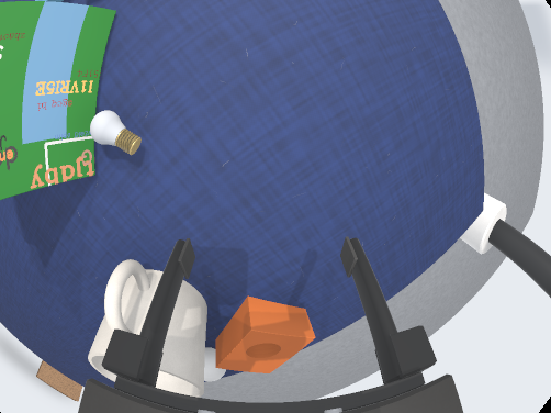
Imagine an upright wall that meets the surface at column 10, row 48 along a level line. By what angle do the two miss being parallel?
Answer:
38 deg
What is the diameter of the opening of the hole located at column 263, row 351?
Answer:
3.2 cm
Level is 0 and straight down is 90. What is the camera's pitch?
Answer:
63 deg
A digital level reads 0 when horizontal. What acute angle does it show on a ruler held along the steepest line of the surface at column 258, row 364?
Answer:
0 deg
